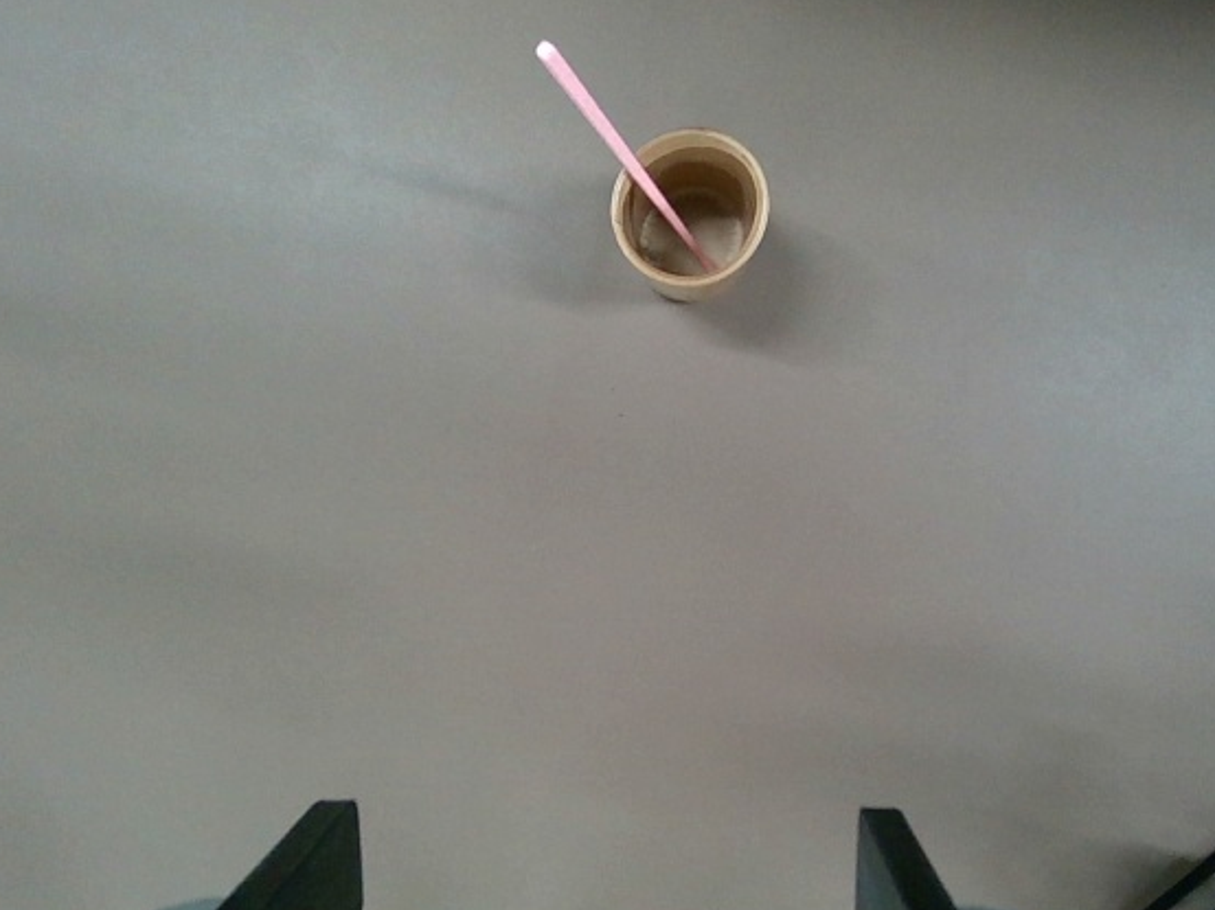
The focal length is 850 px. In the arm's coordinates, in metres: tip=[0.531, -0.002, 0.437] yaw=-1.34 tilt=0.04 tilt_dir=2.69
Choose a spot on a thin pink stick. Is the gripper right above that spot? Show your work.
Thin pink stick: at (558, 64)
Where the gripper would land: (668, 508)
Gap right in the picture: about -0.039 m
Gap up in the picture: about 0.220 m
Picture right, in the arm's axes = (cos(yaw), sin(yaw)) = (cos(-1.34), sin(-1.34)) = (0.229, -0.973)
Picture up, in the arm's axes = (-sin(yaw), cos(yaw)) = (0.973, 0.229)
Move = gap right * picture right + gap up * picture up = -0.039 * (0.229, -0.973) + 0.220 * (0.973, 0.229) = (0.205, 0.088) m
Target = tip + move = (0.531, -0.002) + (0.205, 0.088) = (0.736, 0.086) m
Distance to move = sqrt(0.205^2 + 0.088^2) = 0.223 m
Lined up (within 0.02 m)? 0.223 >= 0.02, so no
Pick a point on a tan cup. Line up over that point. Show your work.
Tan cup: at (707, 174)
Where the gripper would land: (668, 508)
Gap right in the picture: about 0.027 m
Gap up in the picture: about 0.207 m
Picture right, in the arm's axes = (cos(yaw), sin(yaw)) = (cos(-1.34), sin(-1.34)) = (0.229, -0.973)
Picture up, in the arm's axes = (-sin(yaw), cos(yaw)) = (0.973, 0.229)
Move = gap right * picture right + gap up * picture up = 0.027 * (0.229, -0.973) + 0.207 * (0.973, 0.229) = (0.208, 0.021) m
Target = tip + move = (0.531, -0.002) + (0.208, 0.021) = (0.739, 0.019) m
Distance to move = sqrt(0.208^2 + 0.021^2) = 0.209 m
Lined up to begin with (within 0.02 m)? 0.209 >= 0.02, so no
